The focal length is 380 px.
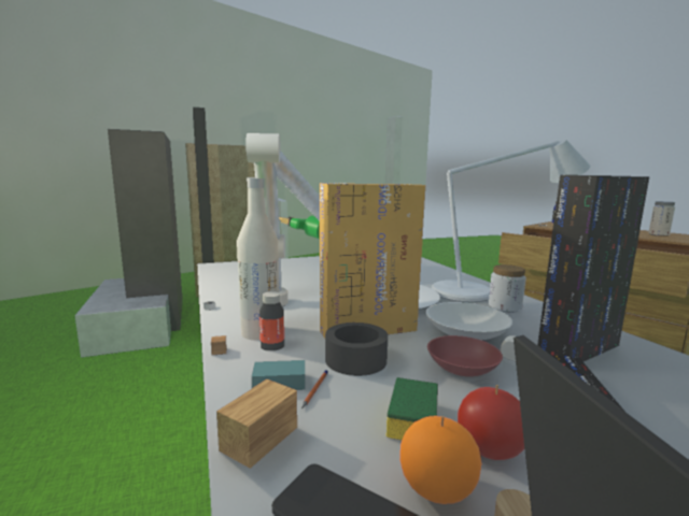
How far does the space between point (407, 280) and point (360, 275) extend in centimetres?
10.0

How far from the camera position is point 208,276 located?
1162mm

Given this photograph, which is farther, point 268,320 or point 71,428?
point 71,428

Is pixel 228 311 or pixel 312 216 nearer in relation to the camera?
pixel 228 311

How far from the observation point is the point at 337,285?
2.299 feet

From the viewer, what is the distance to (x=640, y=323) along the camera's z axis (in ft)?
4.849

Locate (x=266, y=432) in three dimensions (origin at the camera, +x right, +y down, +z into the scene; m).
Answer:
(-0.087, 0.194, 0.423)

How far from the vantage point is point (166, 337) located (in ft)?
6.982

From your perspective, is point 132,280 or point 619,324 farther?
point 132,280

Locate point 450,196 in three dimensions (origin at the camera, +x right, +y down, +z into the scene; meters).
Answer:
(0.268, -0.157, 0.965)

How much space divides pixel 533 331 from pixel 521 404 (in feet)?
1.895

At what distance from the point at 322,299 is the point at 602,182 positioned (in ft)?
1.637

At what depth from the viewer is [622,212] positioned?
0.628 m

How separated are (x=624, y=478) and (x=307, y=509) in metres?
0.271

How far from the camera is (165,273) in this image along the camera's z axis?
2262mm

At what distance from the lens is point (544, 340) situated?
2.167 ft

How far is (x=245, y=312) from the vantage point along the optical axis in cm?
71.6
